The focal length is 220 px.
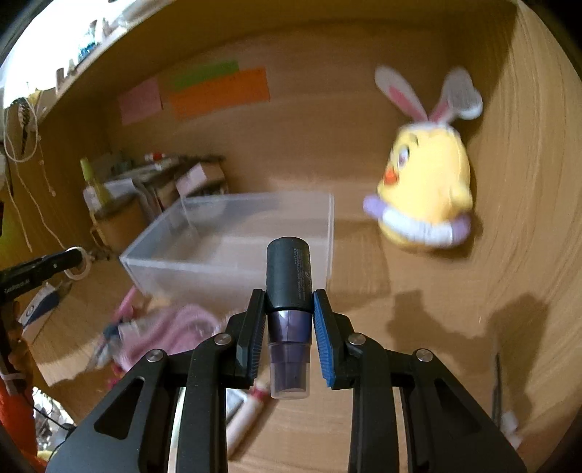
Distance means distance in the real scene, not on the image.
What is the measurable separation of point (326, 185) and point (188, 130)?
12.00 inches

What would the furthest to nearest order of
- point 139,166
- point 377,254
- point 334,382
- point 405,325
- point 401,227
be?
point 139,166 > point 377,254 > point 401,227 > point 405,325 > point 334,382

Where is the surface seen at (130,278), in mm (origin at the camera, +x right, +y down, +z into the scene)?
(-274, 65, 321)

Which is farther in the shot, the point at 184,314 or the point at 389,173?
the point at 389,173

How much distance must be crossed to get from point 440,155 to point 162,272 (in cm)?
35.3

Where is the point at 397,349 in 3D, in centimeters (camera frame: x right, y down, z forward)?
(11.0, 10.7, 18.5)

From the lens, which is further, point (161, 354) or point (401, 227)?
point (401, 227)

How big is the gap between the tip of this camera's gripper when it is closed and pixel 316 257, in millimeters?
187

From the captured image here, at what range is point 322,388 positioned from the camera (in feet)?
0.551

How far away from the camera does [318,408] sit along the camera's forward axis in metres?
0.152

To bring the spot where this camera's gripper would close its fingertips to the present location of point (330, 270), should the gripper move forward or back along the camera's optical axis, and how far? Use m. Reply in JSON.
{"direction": "forward", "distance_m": 0.058}

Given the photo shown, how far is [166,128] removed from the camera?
0.395 metres

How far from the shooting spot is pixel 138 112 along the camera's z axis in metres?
0.376

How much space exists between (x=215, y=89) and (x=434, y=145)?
0.374 m

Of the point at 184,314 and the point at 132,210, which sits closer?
the point at 184,314

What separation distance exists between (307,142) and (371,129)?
0.376 feet

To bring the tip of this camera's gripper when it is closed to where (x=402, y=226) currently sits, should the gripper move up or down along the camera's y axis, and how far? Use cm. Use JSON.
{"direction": "up", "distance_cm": 5.4}

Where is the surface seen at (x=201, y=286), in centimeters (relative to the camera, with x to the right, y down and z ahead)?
(-9.3, 4.9, 23.1)

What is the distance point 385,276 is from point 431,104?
29.6cm

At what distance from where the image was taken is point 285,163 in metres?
0.401

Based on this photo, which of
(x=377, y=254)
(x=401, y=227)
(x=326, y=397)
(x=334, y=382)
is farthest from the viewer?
(x=377, y=254)

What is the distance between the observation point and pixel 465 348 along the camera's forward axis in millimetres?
160

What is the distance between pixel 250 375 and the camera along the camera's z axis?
0.221 ft

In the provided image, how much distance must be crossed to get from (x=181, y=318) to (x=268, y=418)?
13.7cm

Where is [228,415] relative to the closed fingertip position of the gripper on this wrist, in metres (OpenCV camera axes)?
(-0.050, 0.112, 0.016)

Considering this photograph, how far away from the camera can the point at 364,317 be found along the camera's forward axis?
8.85 inches

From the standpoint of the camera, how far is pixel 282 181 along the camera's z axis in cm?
42.2
